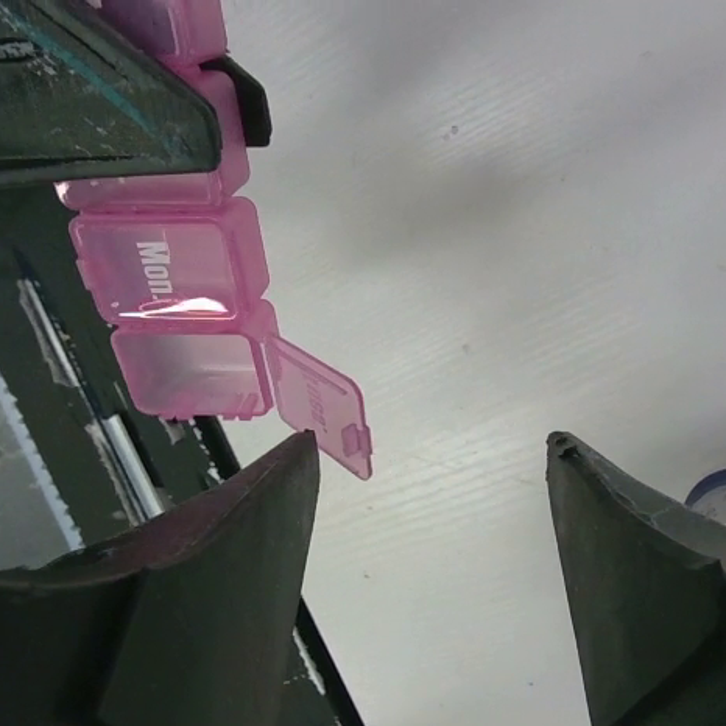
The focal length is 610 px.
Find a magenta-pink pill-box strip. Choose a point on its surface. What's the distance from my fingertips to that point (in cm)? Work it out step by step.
Where the fingertips would meet: at (431, 444), depth: about 14.9 cm
Magenta-pink pill-box strip: at (175, 271), depth: about 14.0 cm
Forward = object depth - fingertip depth = 14.0 - 14.9 = -0.9 cm
Right of the fingertips: about -5.9 cm
Down from the fingertips: about -4.1 cm
Distance = sqrt(forward^2 + right^2 + down^2) = sqrt((-0.9)^2 + (-5.9)^2 + (-4.1)^2) = 7.2 cm
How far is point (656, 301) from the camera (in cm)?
27.8
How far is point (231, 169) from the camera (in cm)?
13.3
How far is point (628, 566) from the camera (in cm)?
8.9
